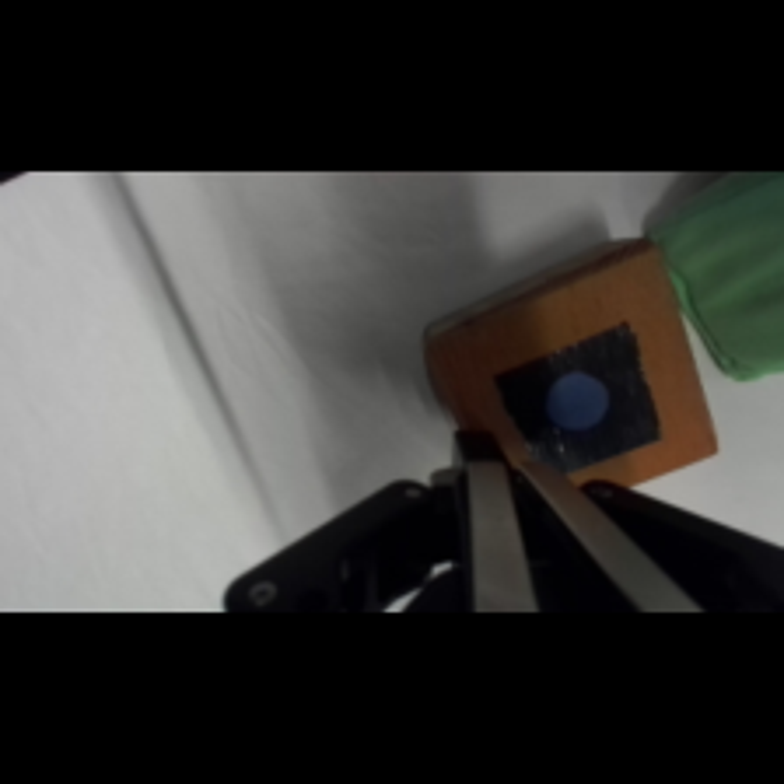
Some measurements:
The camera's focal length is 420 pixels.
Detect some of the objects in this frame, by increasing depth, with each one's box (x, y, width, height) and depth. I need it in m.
orange wooden block: [427, 242, 291, 244]; 0.153 m
green fabric object: [651, 172, 133, 210]; 0.161 m

